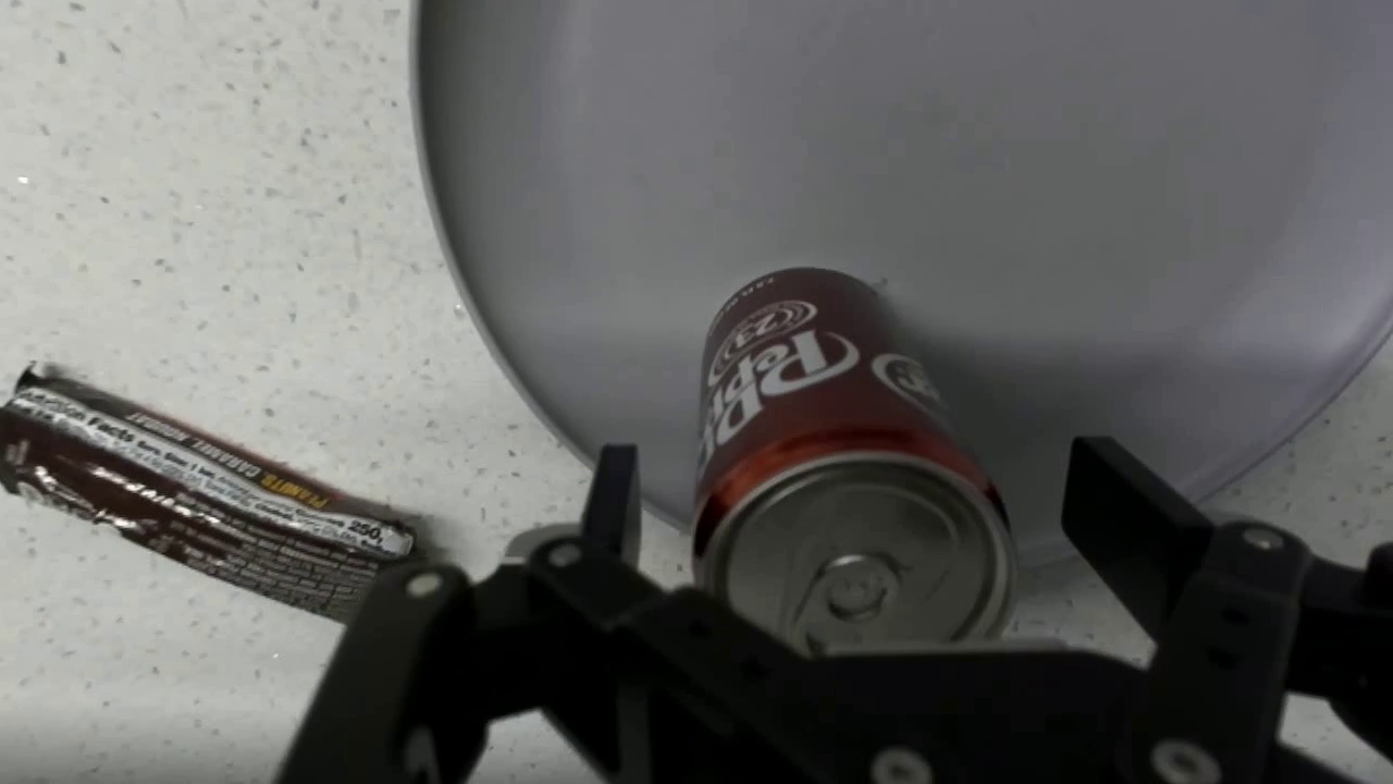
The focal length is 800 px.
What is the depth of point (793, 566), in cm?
14.5
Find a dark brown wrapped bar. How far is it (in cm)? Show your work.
Location: (197, 491)
Endpoints: (179, 562), (229, 443)
Span in pixels = sqrt((229 - 179)^2 + (562 - 443)^2) = 129 px
Physical span: about 3.6 cm
Depth = focal length * physical span / span in pixels = 800 * 3.6 / 129 = 22.3 cm
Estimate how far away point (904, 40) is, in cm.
20.1
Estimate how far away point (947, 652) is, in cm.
9.8
